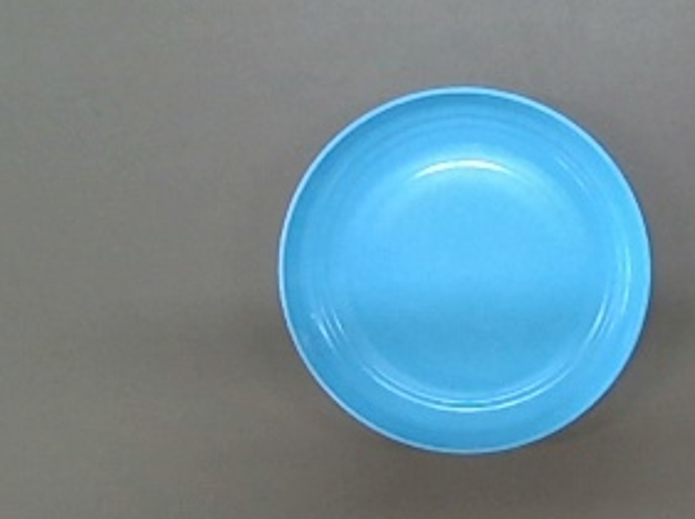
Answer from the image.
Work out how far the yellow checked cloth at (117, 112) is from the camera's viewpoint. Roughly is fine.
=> I'd need a view that shows the yellow checked cloth, and this one doesn't.
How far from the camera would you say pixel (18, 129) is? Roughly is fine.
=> approximately 56 cm
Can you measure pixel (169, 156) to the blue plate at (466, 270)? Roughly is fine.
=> approximately 17 cm
